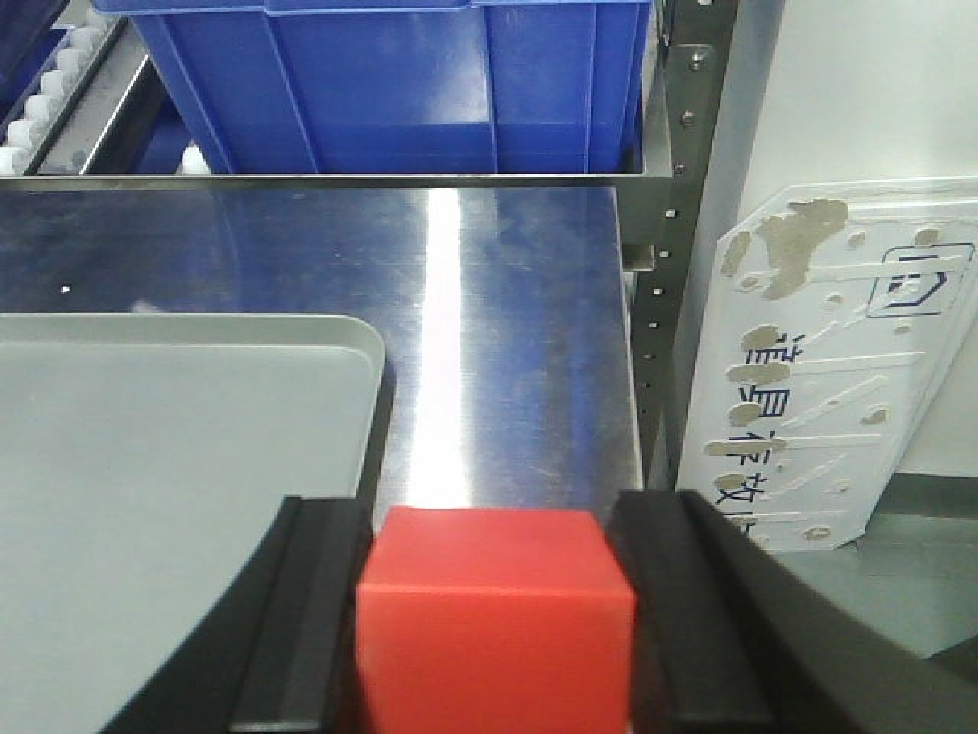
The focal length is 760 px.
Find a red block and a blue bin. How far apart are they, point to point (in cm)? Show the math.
Red block: pixel (497, 612), depth ≈ 8.6 cm
Blue bin: pixel (283, 84), depth ≈ 49.1 cm
Gap in the image plane ≈ 23.7 cm
Depth gap = 49.1 - 8.6 = 40.5 cm
Straight-line distance = sqrt(gap in the image plane^2 + depth gap^2) = sqrt(23.7^2 + 40.5^2) = 46.9 cm
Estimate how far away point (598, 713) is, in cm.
9.1
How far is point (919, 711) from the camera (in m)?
0.067
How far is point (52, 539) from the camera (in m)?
0.332
